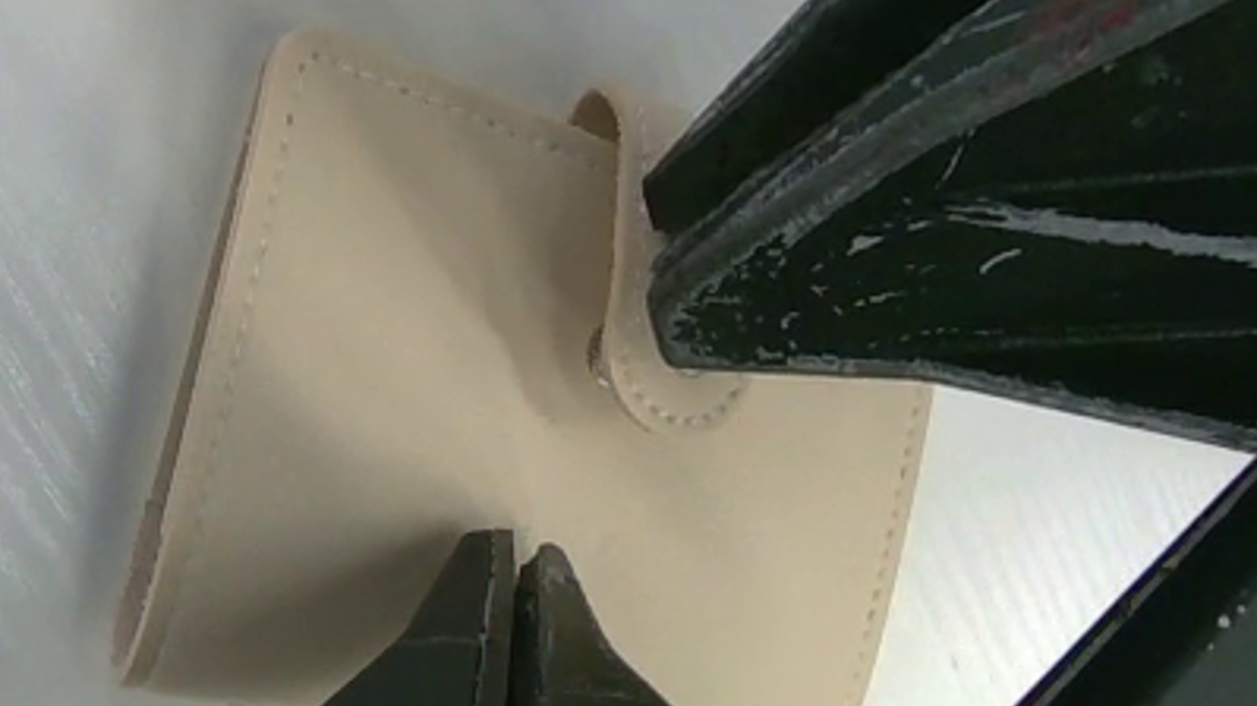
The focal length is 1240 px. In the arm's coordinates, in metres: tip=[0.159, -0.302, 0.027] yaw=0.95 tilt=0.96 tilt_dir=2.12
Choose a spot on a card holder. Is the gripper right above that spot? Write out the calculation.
Card holder: at (407, 401)
Going straight down, the gripper lands at: (452, 561)
Offset right in the picture ≈ -0.013 m
Offset up in the picture ≈ 0.020 m
Picture right, in the arm's axes = (cos(yaw), sin(yaw)) = (cos(0.95), sin(0.95)) = (0.582, 0.813)
Picture up, in the arm's axes = (-sin(yaw), cos(yaw)) = (-0.813, 0.582)
Move = offset right × picture right + offset up × picture up = -0.013 × (0.582, 0.813) + 0.020 × (-0.813, 0.582) = (-0.024, 0.001) m
New position = tip + move = (0.159, -0.302) + (-0.024, 0.001) = (0.135, -0.301) m
Distance to move = √((-0.024)² + 0.001²) = 0.024 m
Lined up (within 0.02 m)? 0.024 ≥ 0.02, so no
